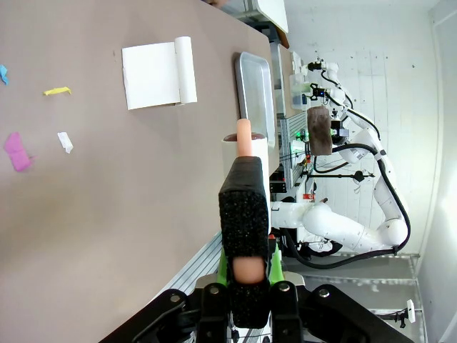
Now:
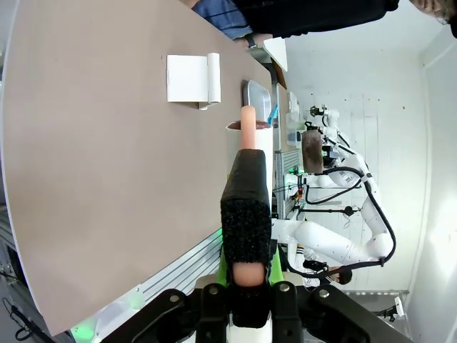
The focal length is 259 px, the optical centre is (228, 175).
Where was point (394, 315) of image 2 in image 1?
[405, 319]
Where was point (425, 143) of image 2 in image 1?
[436, 104]
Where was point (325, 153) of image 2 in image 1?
[335, 132]
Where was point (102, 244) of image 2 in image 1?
[71, 304]
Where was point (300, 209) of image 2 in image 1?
[308, 174]
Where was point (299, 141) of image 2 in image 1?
[305, 104]
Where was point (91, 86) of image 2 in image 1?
[14, 128]
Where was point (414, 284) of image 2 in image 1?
[425, 249]
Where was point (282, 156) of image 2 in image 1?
[287, 121]
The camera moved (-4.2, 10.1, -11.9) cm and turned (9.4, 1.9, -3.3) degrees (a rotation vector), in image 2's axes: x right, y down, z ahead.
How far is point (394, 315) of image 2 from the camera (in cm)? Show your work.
Match in image 1: (405, 319)
Lens distortion: too large to triangulate
Depth ~ 60.7 cm
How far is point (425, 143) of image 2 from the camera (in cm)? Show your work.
Match in image 1: (436, 104)
Lens distortion: too large to triangulate
Depth ~ 296.2 cm
